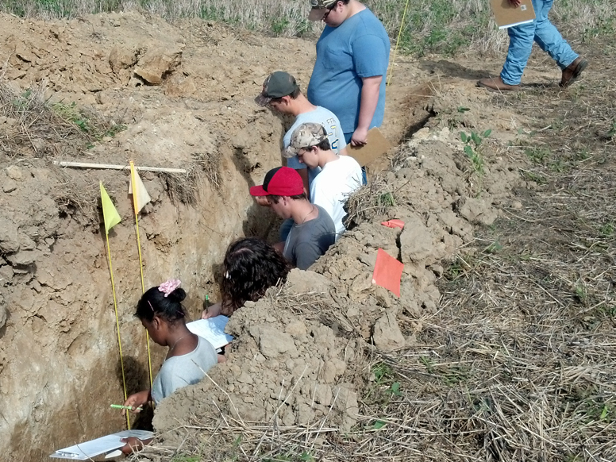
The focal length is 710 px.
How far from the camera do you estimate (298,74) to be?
28.6ft

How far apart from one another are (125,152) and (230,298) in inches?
75.8

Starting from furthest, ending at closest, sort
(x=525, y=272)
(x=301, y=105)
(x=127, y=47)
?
(x=127, y=47), (x=301, y=105), (x=525, y=272)

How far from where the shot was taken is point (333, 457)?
3.04m

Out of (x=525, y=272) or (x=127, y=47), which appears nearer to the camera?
(x=525, y=272)

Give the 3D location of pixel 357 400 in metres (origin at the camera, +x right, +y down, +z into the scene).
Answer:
(0.23, 0.79, 3.38)

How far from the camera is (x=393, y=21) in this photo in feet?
39.7

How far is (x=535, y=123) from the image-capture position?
23.2ft

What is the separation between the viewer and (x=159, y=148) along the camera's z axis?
589 cm

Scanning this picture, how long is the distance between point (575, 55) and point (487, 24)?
154 inches

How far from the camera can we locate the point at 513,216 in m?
5.16

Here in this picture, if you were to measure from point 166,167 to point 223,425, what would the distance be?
2948 millimetres

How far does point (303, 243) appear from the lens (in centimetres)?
463

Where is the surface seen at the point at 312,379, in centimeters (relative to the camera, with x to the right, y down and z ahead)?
(2, 69, 338)

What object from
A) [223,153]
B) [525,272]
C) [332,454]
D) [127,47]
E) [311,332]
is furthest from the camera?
[127,47]

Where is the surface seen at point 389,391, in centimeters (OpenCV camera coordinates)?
(38, 76, 343)

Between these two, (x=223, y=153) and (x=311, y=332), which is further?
(x=223, y=153)

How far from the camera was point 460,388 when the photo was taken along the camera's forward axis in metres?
3.43

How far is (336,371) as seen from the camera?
3.45m

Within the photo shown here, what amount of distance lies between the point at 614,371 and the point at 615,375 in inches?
1.3

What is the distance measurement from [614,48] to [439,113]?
418cm

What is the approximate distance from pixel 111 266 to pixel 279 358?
2040 mm

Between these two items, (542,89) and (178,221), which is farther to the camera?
(542,89)
